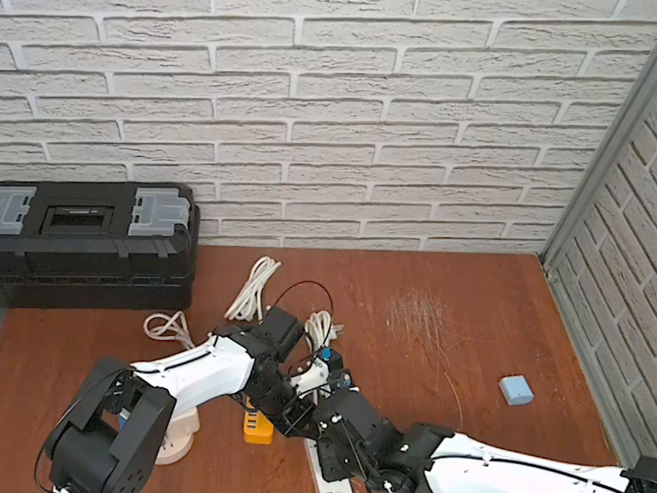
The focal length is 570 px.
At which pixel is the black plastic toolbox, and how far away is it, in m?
(25, 244), 1.005 m
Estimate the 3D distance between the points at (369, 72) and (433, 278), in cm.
45.1
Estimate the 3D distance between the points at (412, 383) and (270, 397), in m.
0.335
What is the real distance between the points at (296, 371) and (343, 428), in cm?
19.0
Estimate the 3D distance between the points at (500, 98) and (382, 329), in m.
0.460
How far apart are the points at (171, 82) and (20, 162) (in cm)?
35.2
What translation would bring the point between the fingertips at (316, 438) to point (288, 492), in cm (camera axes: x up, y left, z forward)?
-8.1, 4.8, -2.2
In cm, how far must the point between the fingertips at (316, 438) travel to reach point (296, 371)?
13.8
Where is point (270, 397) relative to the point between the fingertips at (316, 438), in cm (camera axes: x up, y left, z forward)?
8.1, 7.8, -10.0
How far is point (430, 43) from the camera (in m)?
0.919
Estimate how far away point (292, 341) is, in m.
0.830
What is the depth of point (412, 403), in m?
1.003
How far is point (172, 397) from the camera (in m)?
0.558
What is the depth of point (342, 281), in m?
1.193
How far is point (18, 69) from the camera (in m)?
0.957
